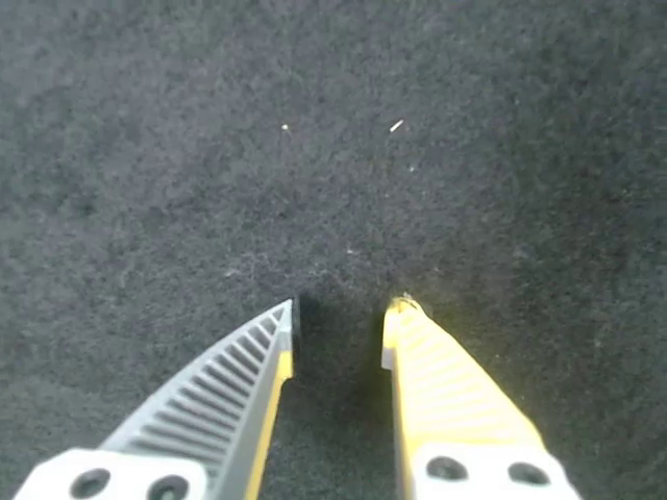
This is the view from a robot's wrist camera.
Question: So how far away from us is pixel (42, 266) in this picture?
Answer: 11.3 centimeters

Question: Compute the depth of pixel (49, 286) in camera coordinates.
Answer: 11.5 centimeters

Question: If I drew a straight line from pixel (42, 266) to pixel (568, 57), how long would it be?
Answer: 12.6 centimeters

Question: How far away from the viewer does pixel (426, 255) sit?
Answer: 11.2 centimeters

